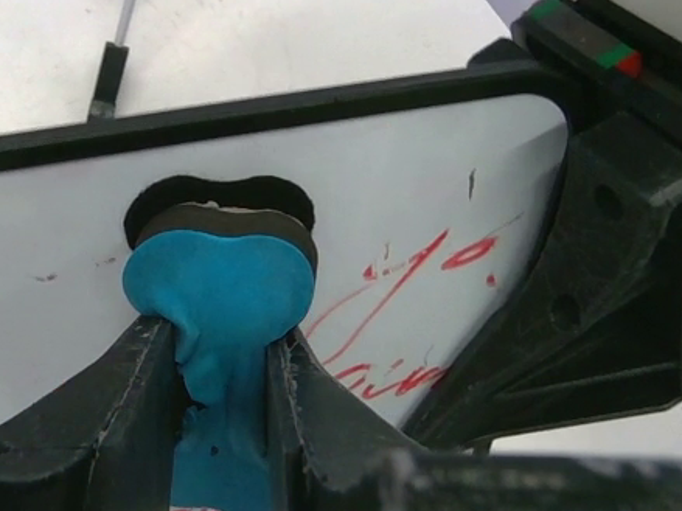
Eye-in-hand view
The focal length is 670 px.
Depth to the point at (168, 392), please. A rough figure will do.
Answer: Maybe 12cm.
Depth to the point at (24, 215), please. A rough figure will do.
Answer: Maybe 13cm.
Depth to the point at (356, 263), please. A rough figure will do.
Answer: Maybe 16cm.
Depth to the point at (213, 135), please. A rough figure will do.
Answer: Maybe 13cm.
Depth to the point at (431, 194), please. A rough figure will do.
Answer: Maybe 15cm.
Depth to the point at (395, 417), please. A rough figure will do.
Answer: Maybe 20cm.
